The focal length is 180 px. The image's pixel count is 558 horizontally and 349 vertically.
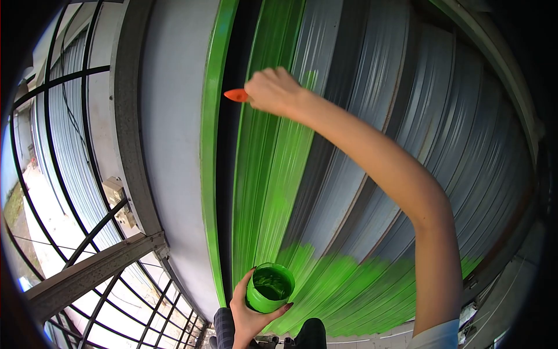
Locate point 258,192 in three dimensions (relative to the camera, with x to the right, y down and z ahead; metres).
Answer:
(-0.055, 0.036, 0.539)

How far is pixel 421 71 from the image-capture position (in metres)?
0.285

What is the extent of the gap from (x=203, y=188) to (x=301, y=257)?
1.504ft

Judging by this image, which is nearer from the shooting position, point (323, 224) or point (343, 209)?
point (343, 209)

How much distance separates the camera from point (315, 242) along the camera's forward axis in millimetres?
580

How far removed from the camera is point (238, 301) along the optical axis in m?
0.256

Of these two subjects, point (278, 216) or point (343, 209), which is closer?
point (343, 209)

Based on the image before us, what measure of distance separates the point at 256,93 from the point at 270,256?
56.7cm

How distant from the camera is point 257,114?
39.1cm

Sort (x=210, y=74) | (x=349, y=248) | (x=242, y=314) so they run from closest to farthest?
(x=242, y=314)
(x=210, y=74)
(x=349, y=248)

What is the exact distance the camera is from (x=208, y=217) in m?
0.484

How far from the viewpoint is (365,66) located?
1.061 ft

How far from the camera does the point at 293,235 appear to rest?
57.8 cm

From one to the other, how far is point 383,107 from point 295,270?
0.700 m

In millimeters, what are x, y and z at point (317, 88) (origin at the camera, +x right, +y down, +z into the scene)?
(83, -190, 329)

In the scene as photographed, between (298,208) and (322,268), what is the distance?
0.373 m

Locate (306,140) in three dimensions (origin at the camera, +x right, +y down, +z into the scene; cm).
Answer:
(6.7, -9.0, 39.2)

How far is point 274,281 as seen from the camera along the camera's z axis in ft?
1.133

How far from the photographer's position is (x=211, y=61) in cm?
27.5

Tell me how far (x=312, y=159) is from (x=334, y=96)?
0.517ft

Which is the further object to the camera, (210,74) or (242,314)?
(210,74)

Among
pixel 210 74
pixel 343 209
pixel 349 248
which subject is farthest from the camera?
pixel 349 248

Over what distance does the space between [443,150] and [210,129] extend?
0.658m
